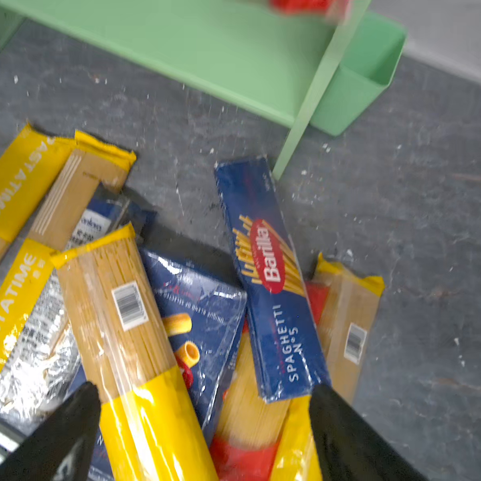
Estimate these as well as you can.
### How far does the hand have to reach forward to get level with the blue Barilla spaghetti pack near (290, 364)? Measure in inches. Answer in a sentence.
The approach depth from the fingertips to the blue Barilla spaghetti pack near (290, 364) is about 4.9in.

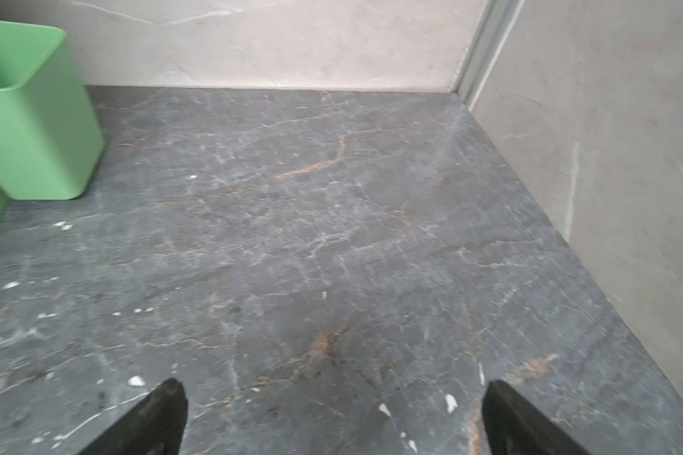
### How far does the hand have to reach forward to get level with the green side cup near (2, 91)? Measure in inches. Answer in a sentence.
The approach depth from the fingertips to the green side cup near (2, 91) is about 5.4in.

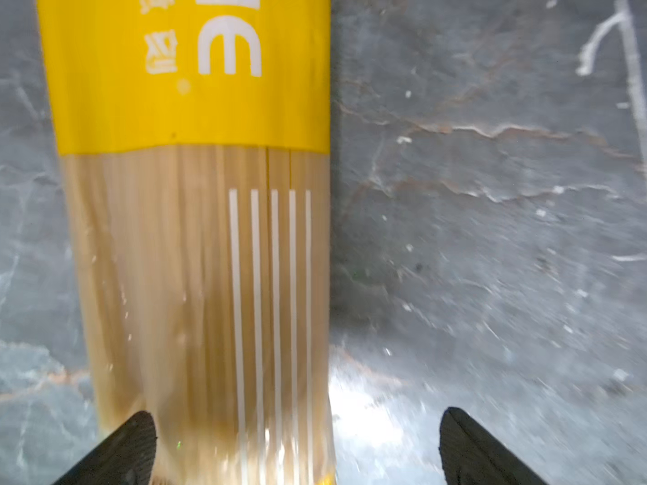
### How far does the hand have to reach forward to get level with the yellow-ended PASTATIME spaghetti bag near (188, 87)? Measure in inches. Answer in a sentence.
The approach depth from the fingertips to the yellow-ended PASTATIME spaghetti bag near (188, 87) is about 0.9in.

